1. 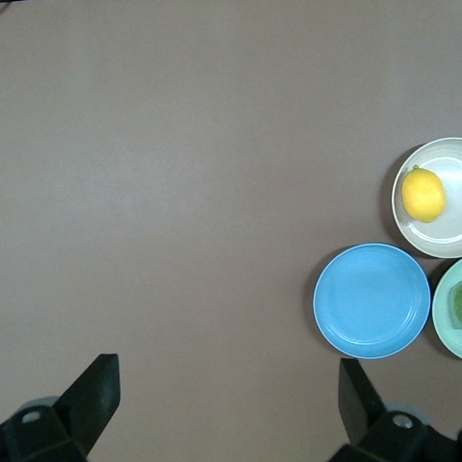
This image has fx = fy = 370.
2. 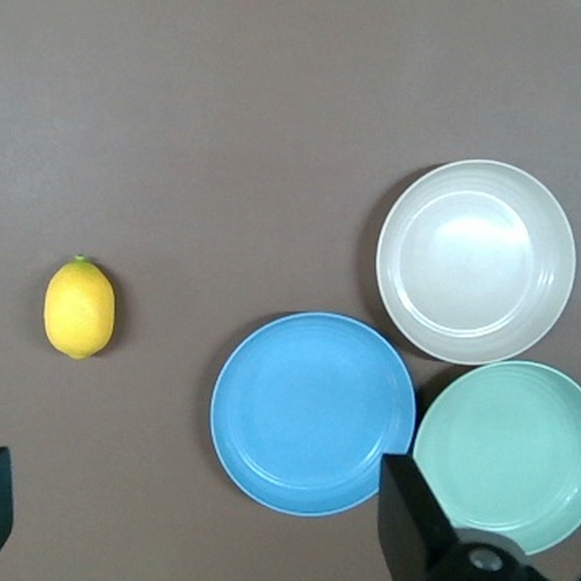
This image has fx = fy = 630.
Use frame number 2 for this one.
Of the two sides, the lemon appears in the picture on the left.
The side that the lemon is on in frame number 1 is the right.
